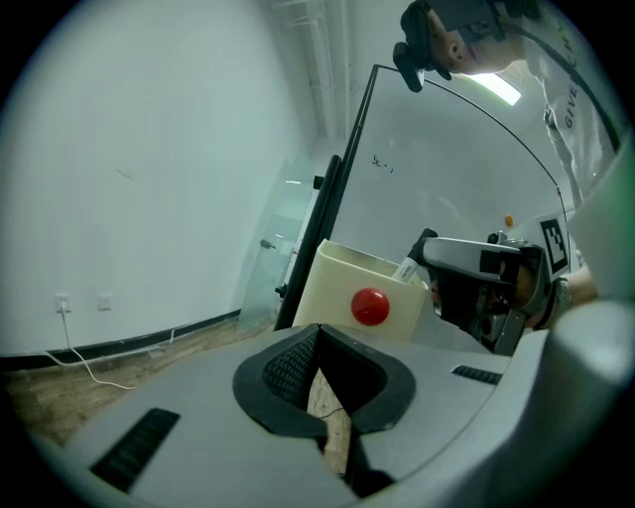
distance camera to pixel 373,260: 0.18 m.
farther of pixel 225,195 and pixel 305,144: Pixel 305,144.
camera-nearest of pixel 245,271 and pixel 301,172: Pixel 245,271.
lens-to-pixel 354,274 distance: 0.13 m.
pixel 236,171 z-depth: 1.23 m.
